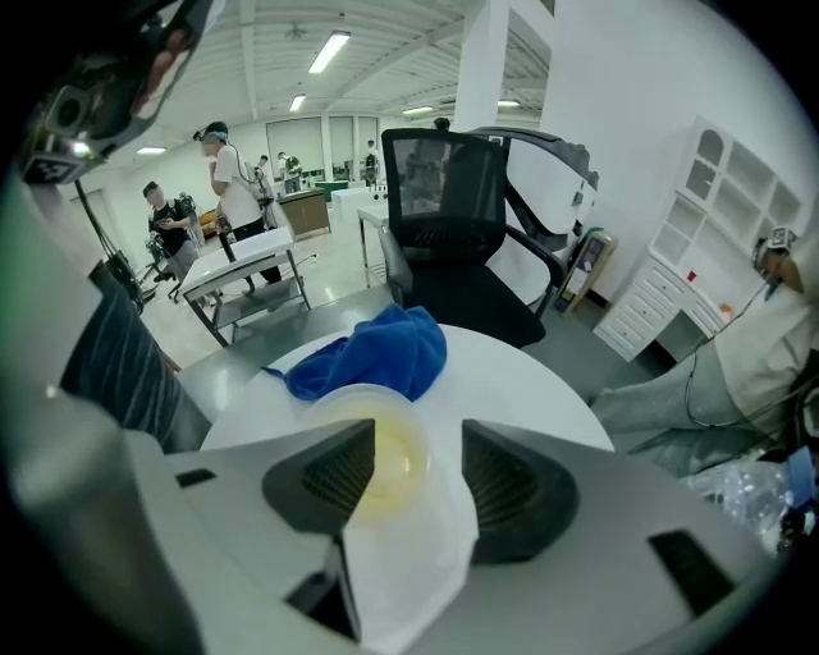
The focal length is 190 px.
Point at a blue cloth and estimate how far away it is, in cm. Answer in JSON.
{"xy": [376, 358], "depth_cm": 19.9}
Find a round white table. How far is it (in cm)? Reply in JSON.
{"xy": [526, 384], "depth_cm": 21.7}
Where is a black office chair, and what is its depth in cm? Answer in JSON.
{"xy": [469, 243], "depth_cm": 73.1}
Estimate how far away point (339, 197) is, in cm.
270.8
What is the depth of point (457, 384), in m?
0.21
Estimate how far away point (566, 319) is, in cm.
129.7
